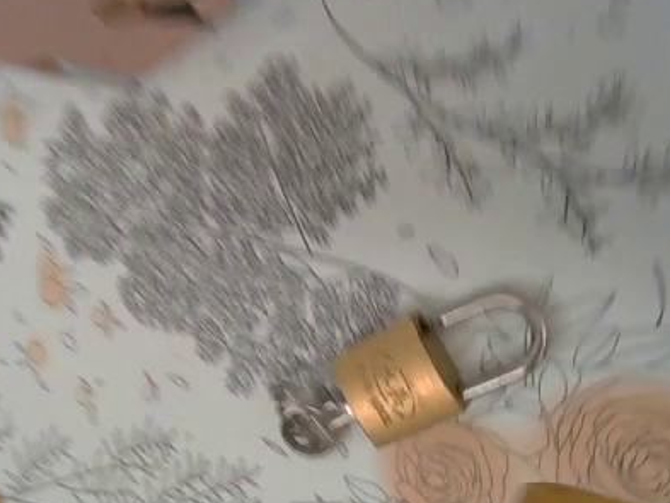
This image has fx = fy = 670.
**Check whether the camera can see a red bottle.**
Nope

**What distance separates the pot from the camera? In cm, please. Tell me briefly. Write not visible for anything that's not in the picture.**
not visible

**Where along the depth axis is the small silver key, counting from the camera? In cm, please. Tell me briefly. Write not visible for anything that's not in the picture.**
About 17.8 centimetres from the camera.

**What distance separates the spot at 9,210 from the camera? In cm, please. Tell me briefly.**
Roughly 22.8 centimetres from the viewpoint.

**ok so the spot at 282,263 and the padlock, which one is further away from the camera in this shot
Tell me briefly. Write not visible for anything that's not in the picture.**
The spot at 282,263 is more distant.

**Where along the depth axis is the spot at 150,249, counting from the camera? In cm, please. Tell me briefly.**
Maybe 20.0 centimetres.

